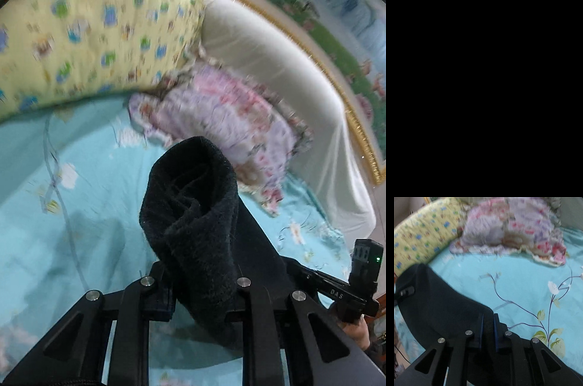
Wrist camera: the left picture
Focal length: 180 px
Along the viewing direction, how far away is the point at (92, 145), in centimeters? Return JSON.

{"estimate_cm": 22.3}

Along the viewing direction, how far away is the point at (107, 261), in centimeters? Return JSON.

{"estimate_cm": 16.6}

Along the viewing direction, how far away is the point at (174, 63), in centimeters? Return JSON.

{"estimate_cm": 33.1}

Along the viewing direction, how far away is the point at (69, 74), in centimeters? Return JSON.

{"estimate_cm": 15.1}

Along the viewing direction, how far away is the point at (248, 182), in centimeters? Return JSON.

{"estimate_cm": 43.8}

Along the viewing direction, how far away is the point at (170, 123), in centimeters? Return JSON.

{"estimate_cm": 34.9}

